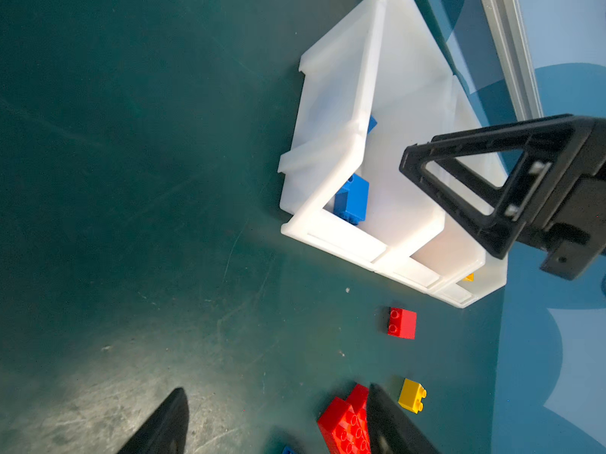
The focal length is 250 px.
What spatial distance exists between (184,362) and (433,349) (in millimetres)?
384

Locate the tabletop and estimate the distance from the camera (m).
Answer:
[75, 197], 0.120 m

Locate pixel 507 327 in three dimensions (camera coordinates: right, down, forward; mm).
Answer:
(505, 236, 679)

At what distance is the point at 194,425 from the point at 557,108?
765 mm

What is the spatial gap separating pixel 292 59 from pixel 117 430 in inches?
10.87

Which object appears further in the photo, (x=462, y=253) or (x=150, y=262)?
(x=462, y=253)

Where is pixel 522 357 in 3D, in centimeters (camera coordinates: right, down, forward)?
(51.5, 29.1, 64.3)

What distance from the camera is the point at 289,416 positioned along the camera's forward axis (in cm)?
20.7

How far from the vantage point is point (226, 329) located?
0.172 m

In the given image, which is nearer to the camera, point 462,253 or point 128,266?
point 128,266

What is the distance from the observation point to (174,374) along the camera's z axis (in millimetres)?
147

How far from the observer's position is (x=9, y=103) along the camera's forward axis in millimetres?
106

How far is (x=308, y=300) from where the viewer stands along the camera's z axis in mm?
229

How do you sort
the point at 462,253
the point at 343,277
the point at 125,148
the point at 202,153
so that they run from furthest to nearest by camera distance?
the point at 462,253, the point at 343,277, the point at 202,153, the point at 125,148

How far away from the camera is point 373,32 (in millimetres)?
169

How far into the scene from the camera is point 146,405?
0.135 metres

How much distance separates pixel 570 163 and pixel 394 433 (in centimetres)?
14.4

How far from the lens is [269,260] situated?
0.200 meters
